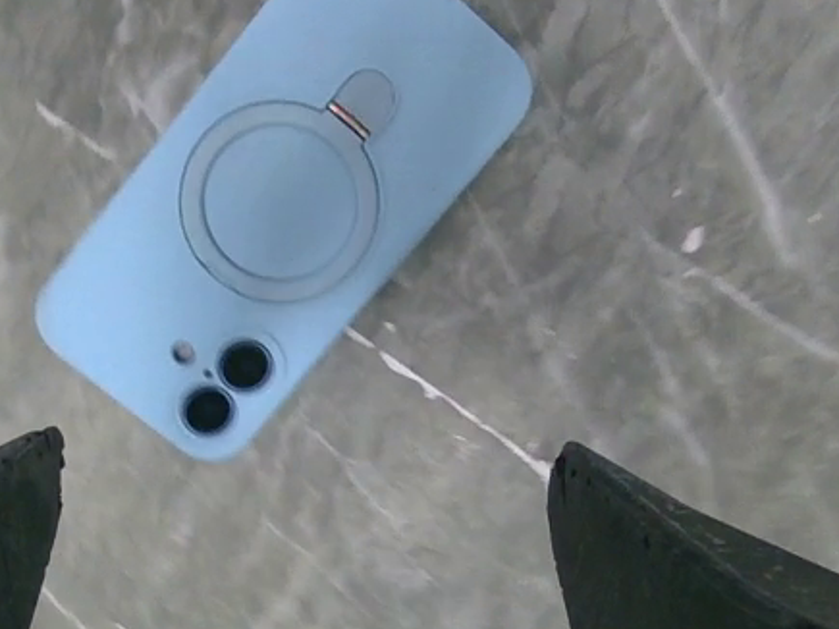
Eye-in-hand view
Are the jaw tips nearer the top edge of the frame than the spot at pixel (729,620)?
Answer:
Yes.
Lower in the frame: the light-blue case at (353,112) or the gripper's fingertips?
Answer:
The gripper's fingertips.
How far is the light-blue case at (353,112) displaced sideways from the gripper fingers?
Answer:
1.0 cm right.
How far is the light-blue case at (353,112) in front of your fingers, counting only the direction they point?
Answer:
11.9 cm.
